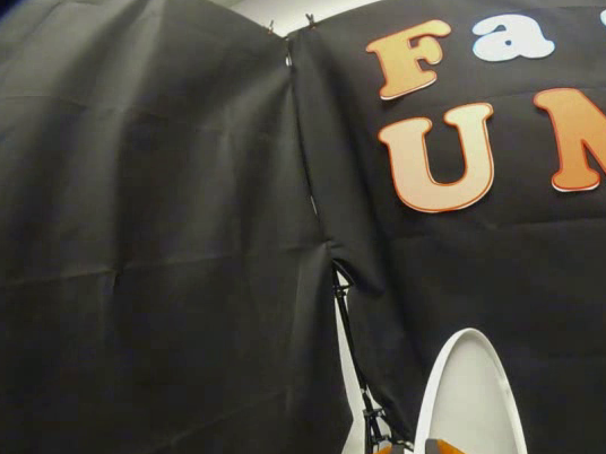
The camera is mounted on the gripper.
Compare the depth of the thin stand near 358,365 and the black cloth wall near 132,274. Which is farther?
The thin stand
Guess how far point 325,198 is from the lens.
133 cm
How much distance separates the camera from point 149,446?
65 cm
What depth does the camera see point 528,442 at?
81 cm
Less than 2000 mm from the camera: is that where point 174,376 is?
Yes
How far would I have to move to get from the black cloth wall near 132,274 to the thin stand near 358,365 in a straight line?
91 cm
